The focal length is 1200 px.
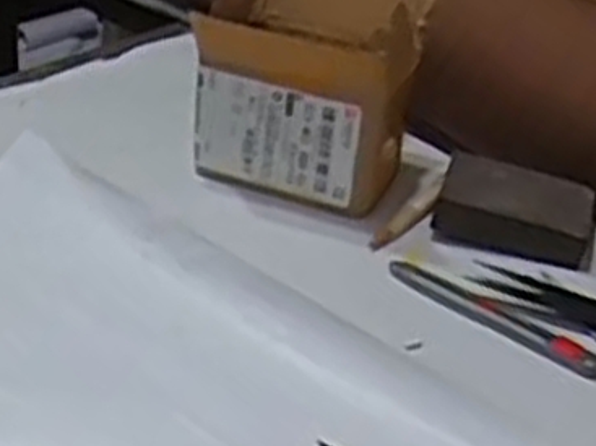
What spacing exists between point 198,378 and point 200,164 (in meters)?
0.223

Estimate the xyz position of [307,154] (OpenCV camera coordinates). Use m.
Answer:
(0.006, -0.044, 0.784)

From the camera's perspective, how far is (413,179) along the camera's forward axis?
0.851 m

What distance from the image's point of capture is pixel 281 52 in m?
0.745

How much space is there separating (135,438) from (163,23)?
1.950ft

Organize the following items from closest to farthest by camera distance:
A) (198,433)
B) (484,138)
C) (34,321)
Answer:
(198,433), (34,321), (484,138)

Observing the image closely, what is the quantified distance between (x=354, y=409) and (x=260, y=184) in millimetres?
234

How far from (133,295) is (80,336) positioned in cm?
4.4

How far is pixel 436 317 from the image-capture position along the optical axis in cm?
69.8

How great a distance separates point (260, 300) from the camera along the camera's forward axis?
0.680 meters

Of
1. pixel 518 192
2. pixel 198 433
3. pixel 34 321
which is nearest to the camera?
pixel 198 433

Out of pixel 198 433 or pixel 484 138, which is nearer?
pixel 198 433

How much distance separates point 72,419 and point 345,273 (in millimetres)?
193

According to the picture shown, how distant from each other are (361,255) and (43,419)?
235 millimetres

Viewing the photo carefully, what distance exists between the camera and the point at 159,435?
1.967ft

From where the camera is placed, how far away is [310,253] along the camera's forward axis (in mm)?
722

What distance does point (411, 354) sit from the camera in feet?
2.152

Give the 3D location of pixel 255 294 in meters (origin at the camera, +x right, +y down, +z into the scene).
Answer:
(-0.024, 0.041, 0.682)

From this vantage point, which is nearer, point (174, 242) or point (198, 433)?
point (198, 433)

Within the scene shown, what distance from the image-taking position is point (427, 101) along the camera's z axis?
86.4 centimetres

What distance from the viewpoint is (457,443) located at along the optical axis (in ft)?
1.962

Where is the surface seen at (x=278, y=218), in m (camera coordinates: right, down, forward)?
(-0.013, -0.003, 0.778)

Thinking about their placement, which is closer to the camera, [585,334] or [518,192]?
[585,334]
